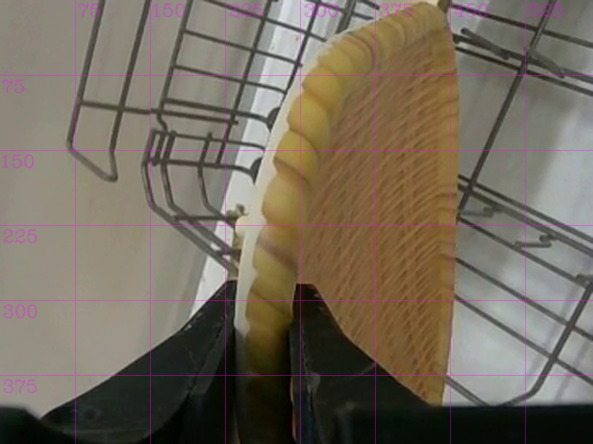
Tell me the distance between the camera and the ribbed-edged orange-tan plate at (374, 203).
21.3cm
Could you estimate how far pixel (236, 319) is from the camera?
11.5cm
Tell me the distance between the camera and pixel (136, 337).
74.4cm
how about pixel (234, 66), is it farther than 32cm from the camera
Yes
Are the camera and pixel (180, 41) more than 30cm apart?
Yes
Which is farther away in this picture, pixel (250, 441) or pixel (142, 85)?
Pixel (142, 85)
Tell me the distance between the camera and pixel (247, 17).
59.8cm
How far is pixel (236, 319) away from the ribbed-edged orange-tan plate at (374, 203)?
10.7cm
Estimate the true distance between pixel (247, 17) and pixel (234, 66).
4.7cm
